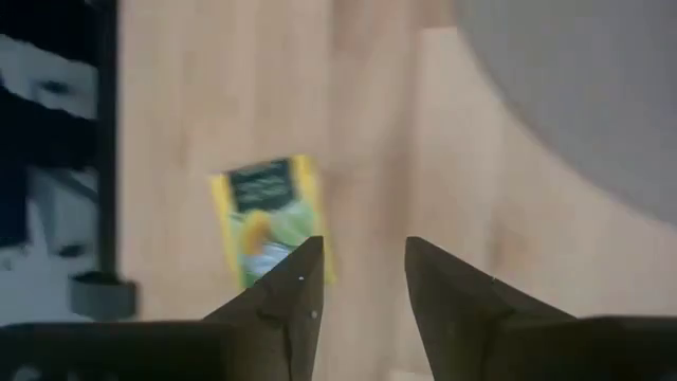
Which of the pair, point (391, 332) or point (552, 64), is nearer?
point (552, 64)

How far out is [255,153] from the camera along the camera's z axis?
8.41 inches

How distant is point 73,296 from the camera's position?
25.1 cm

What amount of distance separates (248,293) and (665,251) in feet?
0.650

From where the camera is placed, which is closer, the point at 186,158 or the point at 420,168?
the point at 420,168

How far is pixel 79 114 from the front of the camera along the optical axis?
0.812 ft

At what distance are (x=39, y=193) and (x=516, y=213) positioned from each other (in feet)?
1.098

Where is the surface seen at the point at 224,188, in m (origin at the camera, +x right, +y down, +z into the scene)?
(-0.071, -0.003, 0.219)

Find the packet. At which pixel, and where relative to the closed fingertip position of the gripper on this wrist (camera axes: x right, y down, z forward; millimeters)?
(269,216), offset (-51, -4, 101)

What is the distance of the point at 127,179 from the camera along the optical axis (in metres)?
0.241

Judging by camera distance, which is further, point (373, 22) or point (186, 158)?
point (186, 158)

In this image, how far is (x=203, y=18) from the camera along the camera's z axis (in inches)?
8.54

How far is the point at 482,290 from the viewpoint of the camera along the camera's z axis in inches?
2.76

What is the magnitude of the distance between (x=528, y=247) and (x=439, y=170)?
6.0 cm

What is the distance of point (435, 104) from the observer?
0.184 m

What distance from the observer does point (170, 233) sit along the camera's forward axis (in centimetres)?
23.4

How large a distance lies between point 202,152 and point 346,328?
0.143 metres

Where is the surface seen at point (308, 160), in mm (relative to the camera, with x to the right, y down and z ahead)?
(-16, -20, 205)
